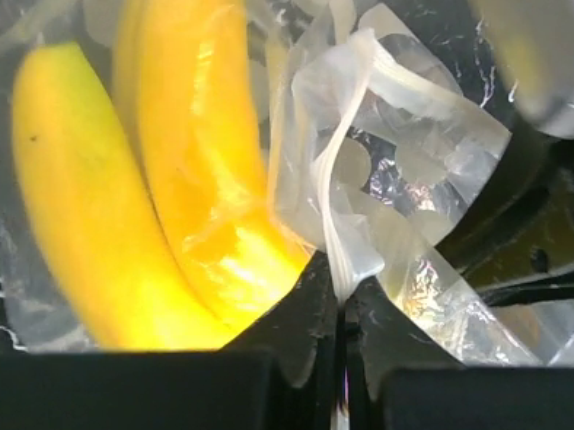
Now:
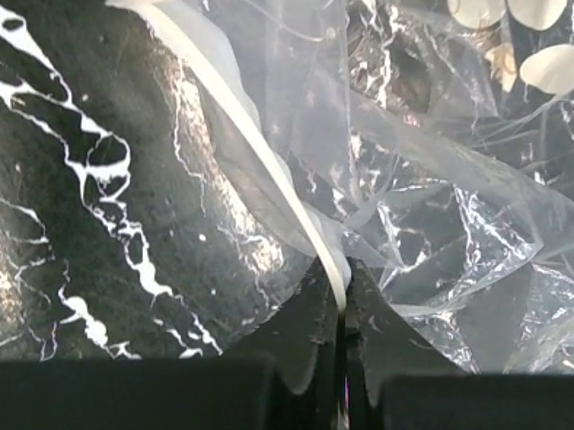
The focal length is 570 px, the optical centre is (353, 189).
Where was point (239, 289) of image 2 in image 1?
hidden
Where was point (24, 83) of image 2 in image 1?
out of view
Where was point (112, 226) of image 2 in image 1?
hidden
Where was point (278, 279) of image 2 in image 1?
hidden
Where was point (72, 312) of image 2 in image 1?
out of view
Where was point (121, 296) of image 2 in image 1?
out of view
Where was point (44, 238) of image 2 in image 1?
hidden
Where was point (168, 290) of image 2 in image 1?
hidden
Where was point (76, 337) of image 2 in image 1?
out of view
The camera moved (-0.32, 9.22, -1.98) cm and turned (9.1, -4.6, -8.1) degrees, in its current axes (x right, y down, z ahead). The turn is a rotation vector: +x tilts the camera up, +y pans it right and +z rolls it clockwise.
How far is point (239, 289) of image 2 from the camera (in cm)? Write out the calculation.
In image 1: hidden, so can't triangulate
Depth ≈ 29.5 cm
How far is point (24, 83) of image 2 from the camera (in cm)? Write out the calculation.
In image 1: out of view, so can't triangulate
Depth ≈ 22.9 cm
